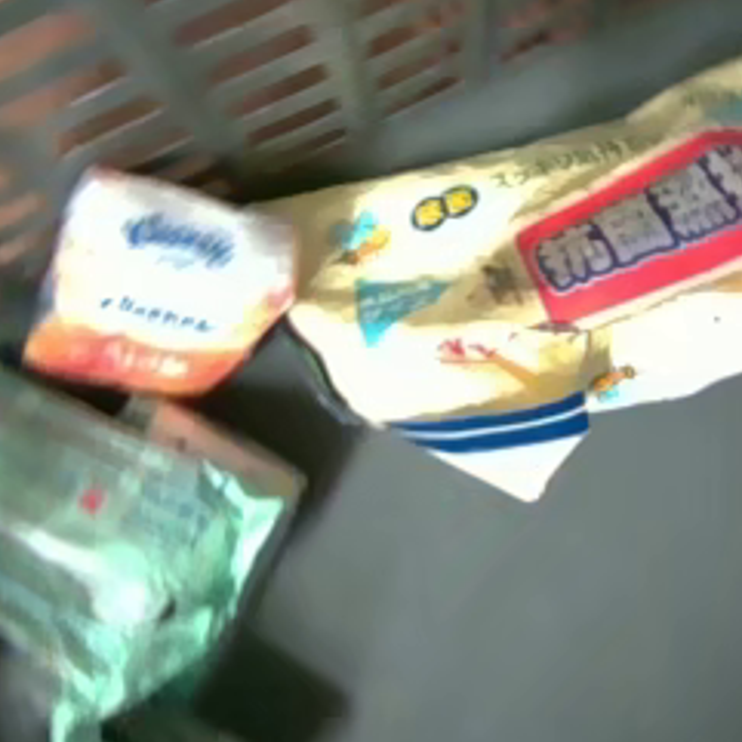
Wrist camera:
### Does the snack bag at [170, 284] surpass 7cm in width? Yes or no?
no

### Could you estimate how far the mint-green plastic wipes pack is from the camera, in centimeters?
24.2cm

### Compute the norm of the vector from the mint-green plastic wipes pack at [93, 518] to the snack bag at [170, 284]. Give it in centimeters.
6.2cm

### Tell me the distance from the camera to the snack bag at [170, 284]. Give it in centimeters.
23.0cm

